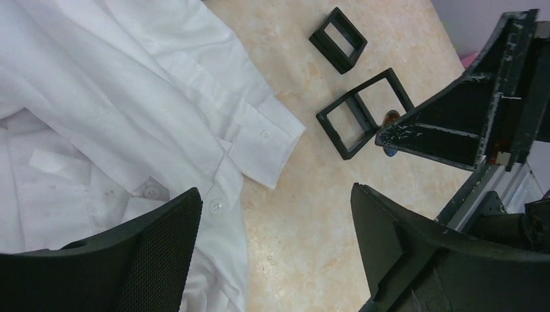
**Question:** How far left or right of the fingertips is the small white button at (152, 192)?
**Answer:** Roughly 9.7cm to the left for the small white button at (152, 192).

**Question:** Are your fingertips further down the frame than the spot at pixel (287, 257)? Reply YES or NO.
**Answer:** NO.

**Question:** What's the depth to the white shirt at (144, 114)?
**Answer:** 18.5cm or so.

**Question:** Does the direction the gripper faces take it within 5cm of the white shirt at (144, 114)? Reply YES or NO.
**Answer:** NO

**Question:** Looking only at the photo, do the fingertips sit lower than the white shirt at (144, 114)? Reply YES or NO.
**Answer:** YES.

